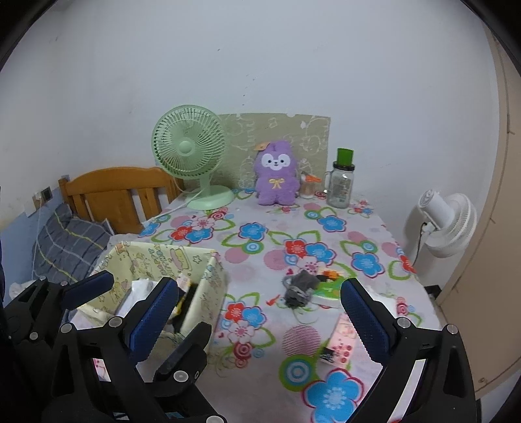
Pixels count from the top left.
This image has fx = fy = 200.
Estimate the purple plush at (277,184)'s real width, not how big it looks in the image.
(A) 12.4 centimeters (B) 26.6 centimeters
A

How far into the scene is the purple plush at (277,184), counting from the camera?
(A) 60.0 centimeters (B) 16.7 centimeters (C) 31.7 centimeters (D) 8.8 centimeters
A

